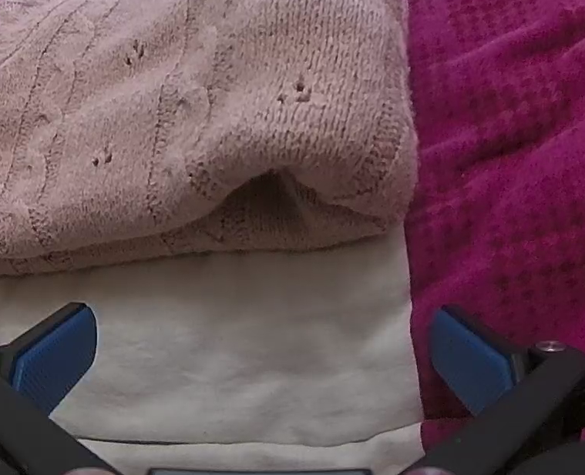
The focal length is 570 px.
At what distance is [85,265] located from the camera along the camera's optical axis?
212 mm

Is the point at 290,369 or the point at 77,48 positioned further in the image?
the point at 77,48

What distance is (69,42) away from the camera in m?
0.236

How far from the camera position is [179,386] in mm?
193

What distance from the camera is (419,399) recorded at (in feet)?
0.548

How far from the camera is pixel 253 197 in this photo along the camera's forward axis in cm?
17.8

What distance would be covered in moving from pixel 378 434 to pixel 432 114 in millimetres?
109

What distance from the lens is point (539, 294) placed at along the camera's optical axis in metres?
0.157

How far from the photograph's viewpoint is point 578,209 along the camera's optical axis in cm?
15.8

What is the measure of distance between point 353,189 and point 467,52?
88 millimetres

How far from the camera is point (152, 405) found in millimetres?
195

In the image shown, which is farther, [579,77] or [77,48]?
[77,48]

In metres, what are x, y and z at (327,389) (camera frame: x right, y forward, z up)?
(0.011, 0.178, -0.048)

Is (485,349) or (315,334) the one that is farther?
(315,334)

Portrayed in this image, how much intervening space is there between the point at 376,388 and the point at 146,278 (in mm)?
91

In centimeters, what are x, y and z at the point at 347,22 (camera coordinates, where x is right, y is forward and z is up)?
(1.7, 16.0, 6.2)

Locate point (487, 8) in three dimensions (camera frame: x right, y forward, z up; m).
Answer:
(0.080, 0.211, 0.091)

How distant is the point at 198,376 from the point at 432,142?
0.369ft

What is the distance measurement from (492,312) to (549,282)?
19 millimetres

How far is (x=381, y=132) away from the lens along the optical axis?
152 millimetres

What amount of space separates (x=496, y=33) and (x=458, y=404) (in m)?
0.137

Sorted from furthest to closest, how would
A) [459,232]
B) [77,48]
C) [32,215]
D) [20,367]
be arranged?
[77,48] > [32,215] > [459,232] > [20,367]

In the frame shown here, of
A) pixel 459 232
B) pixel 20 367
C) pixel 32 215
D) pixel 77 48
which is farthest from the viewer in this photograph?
pixel 77 48
